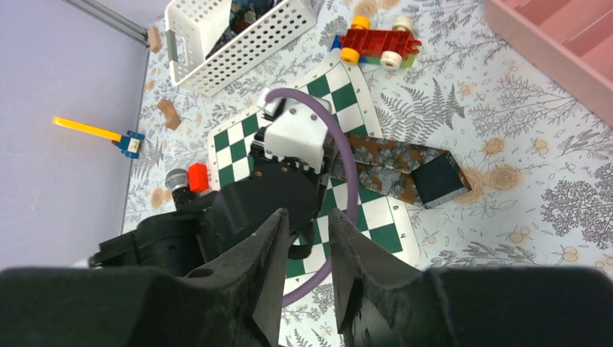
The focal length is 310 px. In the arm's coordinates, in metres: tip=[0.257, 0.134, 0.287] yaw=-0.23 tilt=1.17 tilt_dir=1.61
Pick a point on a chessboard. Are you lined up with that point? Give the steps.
Chessboard: at (335, 83)
Where the gripper would land if lowered straight down: (429, 234)
Gap right in the image ≈ -0.124 m
Gap up in the image ≈ 0.238 m
Image right, in the arm's axes = (cos(yaw), sin(yaw)) = (cos(-0.23), sin(-0.23)) = (0.974, -0.228)
Image up, in the arm's axes = (-sin(yaw), cos(yaw)) = (0.228, 0.974)
Move = gap right × image right + gap up × image up = -0.124 × (0.974, -0.228) + 0.238 × (0.228, 0.974) = (-0.067, 0.260) m
Target = tip + move = (0.257, 0.134) + (-0.067, 0.260) = (0.190, 0.394) m
Length of the move = √((-0.067)² + 0.260²) = 0.268 m
Lined up (within 0.02 m)? 0.268 ≥ 0.02, so no
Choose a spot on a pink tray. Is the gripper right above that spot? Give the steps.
Pink tray: at (564, 30)
Where the gripper would land if lowered straight down: (429, 234)
Gap right in the image ≈ 0.164 m
Gap up in the image ≈ 0.221 m
Image right, in the arm's axes = (cos(yaw), sin(yaw)) = (cos(-0.23), sin(-0.23)) = (0.974, -0.228)
Image up, in the arm's axes = (-sin(yaw), cos(yaw)) = (0.228, 0.974)
Move = gap right × image right + gap up × image up = 0.164 × (0.974, -0.228) + 0.221 × (0.228, 0.974) = (0.210, 0.178) m
Target = tip + move = (0.257, 0.134) + (0.210, 0.178) = (0.467, 0.312) m
Length of the move = √(0.210² + 0.178²) = 0.275 m
Lined up (within 0.02 m)? 0.275 ≥ 0.02, so no
